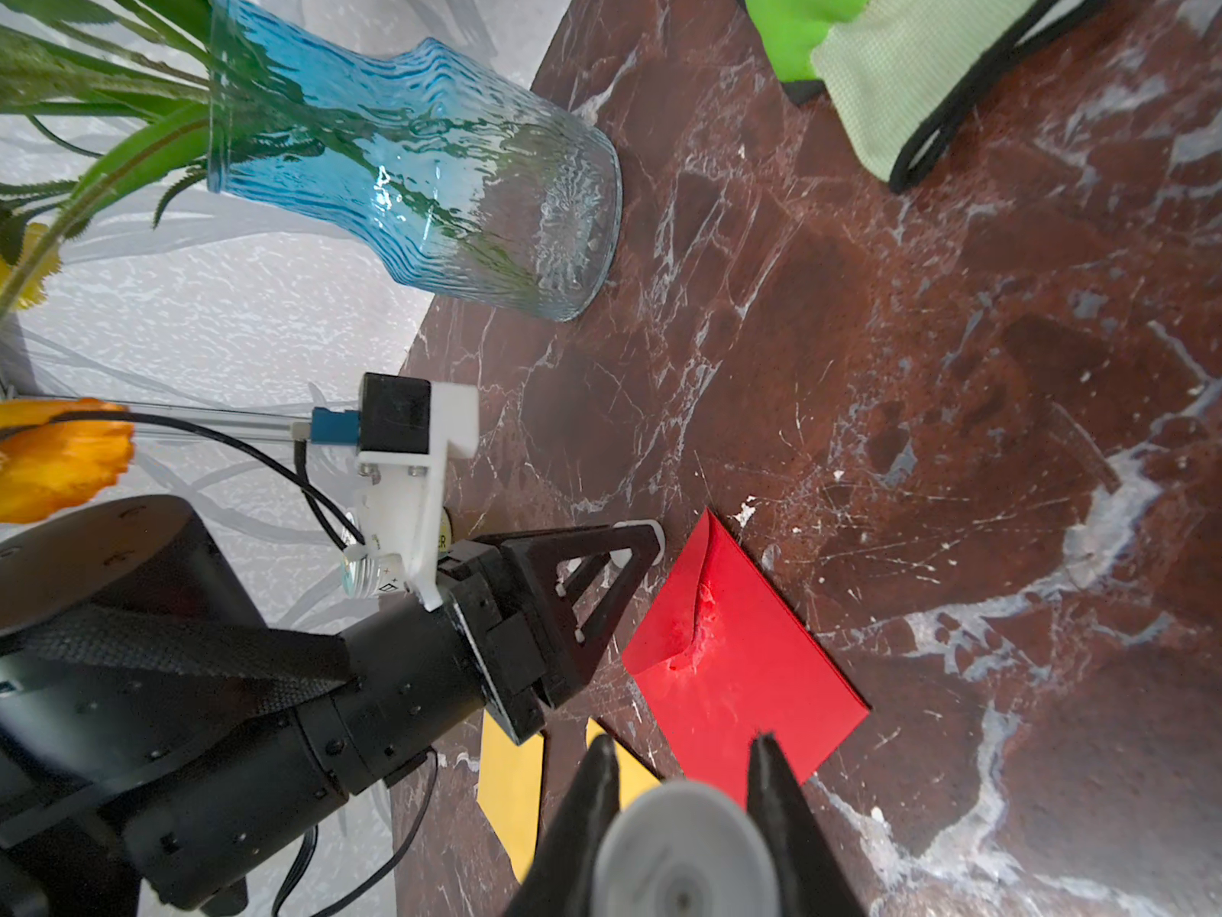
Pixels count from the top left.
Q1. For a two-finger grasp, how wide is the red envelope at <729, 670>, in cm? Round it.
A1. I'd put it at 11 centimetres.

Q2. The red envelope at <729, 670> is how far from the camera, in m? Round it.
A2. It's roughly 0.24 metres from the lens.

